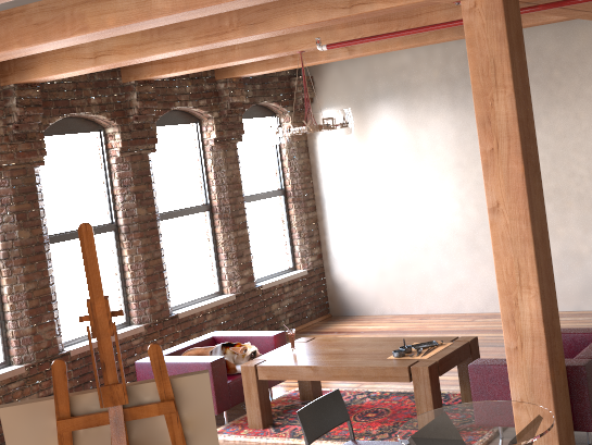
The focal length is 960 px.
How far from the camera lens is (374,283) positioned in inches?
483

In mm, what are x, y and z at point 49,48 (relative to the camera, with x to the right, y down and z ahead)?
(-1609, -1143, 6414)

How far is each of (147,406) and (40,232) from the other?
586cm

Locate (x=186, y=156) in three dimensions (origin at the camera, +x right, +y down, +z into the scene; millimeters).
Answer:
(-1219, -748, 10907)

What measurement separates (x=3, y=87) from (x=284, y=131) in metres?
2.48

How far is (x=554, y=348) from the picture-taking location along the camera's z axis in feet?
20.3

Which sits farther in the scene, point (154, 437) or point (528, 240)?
point (528, 240)

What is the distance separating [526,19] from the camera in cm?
882

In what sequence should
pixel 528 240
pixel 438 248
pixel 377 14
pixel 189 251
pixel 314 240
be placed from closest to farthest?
pixel 528 240 < pixel 377 14 < pixel 189 251 < pixel 438 248 < pixel 314 240

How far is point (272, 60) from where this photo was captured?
10.5 meters

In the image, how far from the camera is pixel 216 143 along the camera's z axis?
11044 mm

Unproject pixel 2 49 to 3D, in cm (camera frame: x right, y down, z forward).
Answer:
(-189, -112, 637)

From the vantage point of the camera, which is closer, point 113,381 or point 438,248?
point 113,381

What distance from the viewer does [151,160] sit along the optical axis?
1028 centimetres

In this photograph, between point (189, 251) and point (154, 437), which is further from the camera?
point (189, 251)

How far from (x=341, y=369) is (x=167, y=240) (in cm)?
359

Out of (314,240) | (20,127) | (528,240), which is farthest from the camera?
(314,240)

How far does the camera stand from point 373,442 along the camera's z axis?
5.09 meters

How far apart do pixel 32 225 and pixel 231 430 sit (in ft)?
8.47

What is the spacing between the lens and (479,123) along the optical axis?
612cm

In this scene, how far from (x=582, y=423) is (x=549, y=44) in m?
5.37

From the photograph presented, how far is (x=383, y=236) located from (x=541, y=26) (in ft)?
10.8

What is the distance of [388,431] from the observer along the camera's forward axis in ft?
24.6
